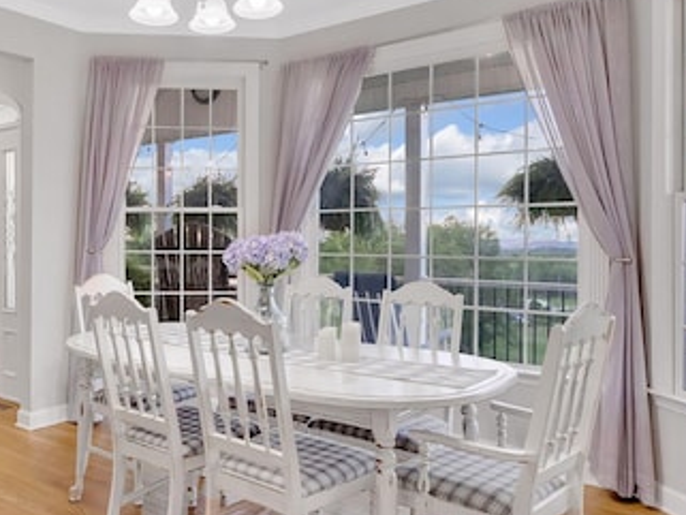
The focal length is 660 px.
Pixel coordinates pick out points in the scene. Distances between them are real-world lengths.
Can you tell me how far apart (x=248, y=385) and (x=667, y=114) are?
237 centimetres

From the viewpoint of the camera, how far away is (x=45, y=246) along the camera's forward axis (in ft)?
13.7

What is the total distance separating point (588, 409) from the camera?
225 cm

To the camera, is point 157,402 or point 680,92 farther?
point 680,92

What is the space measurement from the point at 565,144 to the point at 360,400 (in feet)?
6.90

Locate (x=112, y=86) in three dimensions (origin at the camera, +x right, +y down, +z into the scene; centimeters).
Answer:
(-158, -116, 428)

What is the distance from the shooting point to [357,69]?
427cm

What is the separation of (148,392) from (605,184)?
2435 millimetres

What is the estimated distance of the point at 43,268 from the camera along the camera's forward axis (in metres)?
4.15

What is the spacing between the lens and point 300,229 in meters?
4.49

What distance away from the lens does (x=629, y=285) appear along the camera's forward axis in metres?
3.46

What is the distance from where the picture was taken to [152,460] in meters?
2.48

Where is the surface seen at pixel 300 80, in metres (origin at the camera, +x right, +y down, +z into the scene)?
(-0.31, -1.20, 4.45)

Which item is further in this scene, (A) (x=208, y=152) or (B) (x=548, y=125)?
(A) (x=208, y=152)

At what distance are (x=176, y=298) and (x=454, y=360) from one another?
247cm

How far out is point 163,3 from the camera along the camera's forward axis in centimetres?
240

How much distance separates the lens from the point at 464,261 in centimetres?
412

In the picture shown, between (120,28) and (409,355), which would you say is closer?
(409,355)

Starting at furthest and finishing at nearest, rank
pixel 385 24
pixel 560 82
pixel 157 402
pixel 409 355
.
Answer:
pixel 385 24 > pixel 560 82 > pixel 409 355 > pixel 157 402

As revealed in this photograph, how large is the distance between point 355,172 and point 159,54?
1604 mm

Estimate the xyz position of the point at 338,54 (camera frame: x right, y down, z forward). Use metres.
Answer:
(-0.05, -1.31, 4.31)

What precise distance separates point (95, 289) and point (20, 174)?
1.54 m

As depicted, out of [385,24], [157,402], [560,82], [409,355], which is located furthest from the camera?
[385,24]
